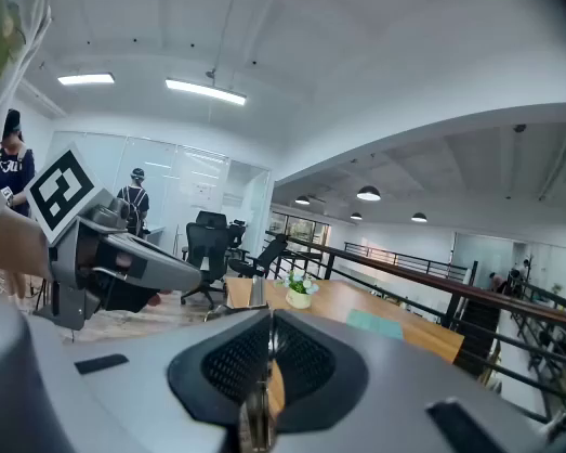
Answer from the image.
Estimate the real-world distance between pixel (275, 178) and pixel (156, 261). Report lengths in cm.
approximately 365.0 centimetres
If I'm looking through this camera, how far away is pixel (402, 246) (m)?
approximately 5.428 metres
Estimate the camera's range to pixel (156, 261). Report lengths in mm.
approximately 133 millimetres
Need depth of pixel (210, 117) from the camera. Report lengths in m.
approximately 2.877 metres
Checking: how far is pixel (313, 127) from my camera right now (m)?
approximately 2.519 metres
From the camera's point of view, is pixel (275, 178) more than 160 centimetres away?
yes
